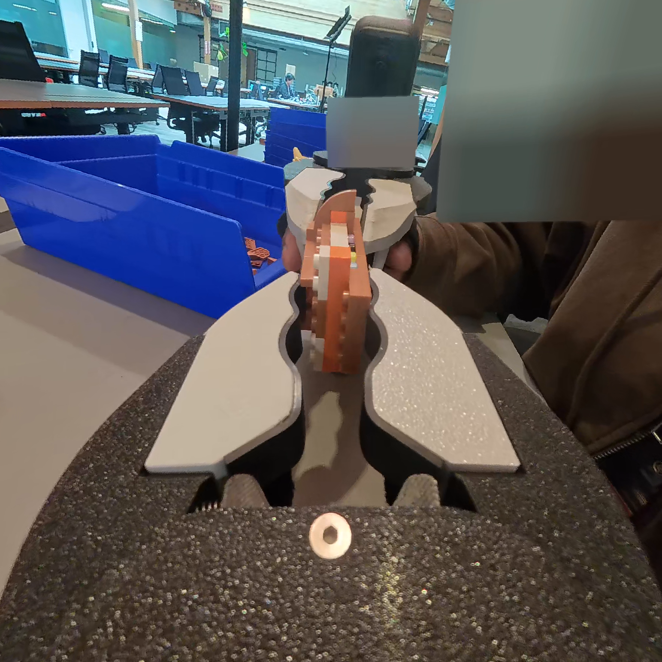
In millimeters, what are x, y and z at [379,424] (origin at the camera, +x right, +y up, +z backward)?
(10, -18, -72)

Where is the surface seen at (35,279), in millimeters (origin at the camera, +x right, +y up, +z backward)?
(-274, 50, -319)

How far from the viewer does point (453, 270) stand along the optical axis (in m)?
0.343

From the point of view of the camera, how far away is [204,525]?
5.4cm

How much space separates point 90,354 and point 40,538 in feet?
0.783

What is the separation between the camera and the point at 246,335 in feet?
0.309

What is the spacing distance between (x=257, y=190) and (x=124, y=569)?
1.494 ft

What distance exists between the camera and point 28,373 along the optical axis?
0.234 metres

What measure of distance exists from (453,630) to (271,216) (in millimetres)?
460

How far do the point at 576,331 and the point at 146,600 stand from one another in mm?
317

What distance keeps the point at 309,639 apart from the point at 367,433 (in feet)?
0.120

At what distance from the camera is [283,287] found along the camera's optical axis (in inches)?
4.49

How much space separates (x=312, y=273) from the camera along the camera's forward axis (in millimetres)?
114

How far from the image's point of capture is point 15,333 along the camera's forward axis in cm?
26.0

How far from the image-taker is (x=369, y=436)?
0.075 m

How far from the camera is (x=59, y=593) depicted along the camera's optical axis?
51mm

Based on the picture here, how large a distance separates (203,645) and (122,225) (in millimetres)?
319

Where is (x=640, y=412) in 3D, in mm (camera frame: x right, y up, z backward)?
(198, -51, -225)
